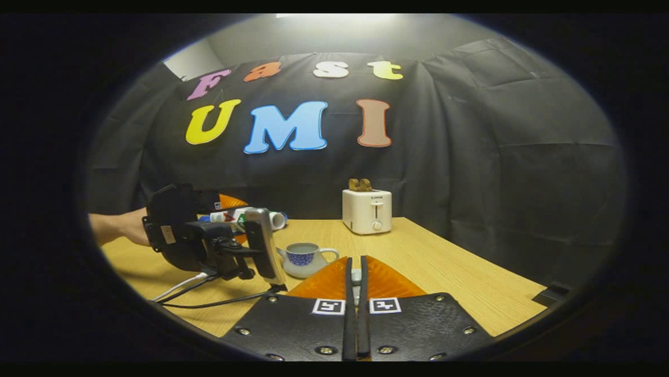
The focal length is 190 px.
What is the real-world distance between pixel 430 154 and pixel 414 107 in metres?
0.291

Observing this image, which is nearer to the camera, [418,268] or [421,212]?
[418,268]

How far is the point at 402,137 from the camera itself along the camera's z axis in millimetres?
738

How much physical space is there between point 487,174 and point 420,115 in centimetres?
43.3

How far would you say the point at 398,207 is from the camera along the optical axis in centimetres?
73.3

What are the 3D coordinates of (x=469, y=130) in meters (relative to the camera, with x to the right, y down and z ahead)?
(0.557, -0.281, 0.565)

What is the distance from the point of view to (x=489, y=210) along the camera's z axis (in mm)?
474

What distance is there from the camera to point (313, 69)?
0.801 meters

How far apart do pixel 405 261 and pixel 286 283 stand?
236 millimetres

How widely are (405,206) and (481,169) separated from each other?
0.372 metres

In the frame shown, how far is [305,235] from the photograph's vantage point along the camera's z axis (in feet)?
1.764

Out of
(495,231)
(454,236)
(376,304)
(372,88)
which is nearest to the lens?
(376,304)

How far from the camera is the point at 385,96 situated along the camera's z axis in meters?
0.766

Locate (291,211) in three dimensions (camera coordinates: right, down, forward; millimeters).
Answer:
(-180, 109, 736)

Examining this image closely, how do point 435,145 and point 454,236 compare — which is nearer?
point 454,236

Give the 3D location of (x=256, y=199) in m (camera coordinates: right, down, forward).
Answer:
(-0.330, 0.053, 0.720)

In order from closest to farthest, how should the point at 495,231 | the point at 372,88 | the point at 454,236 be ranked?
the point at 495,231
the point at 454,236
the point at 372,88

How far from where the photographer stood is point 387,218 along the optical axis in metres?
0.507

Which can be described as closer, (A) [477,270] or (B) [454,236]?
(A) [477,270]

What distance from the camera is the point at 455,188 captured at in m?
0.600

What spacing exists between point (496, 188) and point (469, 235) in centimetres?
22.5

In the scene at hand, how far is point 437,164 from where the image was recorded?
0.646 m

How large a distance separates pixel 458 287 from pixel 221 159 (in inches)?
36.51
